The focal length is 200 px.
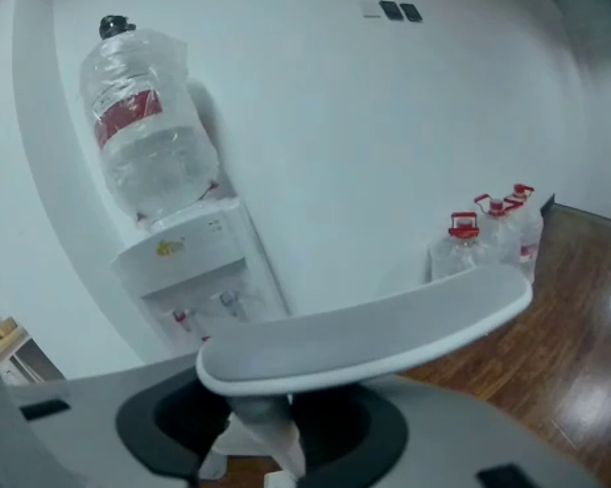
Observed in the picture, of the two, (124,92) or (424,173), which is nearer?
(124,92)

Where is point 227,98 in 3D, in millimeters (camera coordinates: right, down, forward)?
(-215, -446, 490)

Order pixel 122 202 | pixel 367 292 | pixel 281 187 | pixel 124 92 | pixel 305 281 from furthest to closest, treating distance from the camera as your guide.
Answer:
pixel 367 292, pixel 305 281, pixel 281 187, pixel 122 202, pixel 124 92

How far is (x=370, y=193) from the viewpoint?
71.2 centimetres

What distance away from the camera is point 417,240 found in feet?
2.759

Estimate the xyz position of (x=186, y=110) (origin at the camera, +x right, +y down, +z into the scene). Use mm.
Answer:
(-235, -287, 321)

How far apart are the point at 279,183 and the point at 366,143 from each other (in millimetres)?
338

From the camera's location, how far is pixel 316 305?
0.801 m

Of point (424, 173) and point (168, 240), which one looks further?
point (424, 173)

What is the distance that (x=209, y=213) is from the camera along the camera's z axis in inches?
12.51

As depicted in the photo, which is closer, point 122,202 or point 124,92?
point 124,92

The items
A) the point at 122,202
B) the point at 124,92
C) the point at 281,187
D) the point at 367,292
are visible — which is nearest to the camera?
the point at 124,92

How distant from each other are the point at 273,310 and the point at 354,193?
48.5 centimetres

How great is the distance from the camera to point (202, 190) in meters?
0.400

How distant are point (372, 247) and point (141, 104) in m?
0.826

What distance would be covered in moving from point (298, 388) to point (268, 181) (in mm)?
609

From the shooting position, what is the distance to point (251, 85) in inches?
19.60

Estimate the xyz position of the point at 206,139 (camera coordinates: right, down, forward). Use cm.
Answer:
(-21.3, -23.9, 37.8)

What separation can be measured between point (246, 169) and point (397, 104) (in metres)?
0.607

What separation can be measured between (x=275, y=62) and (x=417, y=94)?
1.818 ft

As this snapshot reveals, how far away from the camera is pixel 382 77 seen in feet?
1.962

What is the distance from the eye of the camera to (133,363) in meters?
0.411

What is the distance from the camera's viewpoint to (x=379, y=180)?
0.708 meters
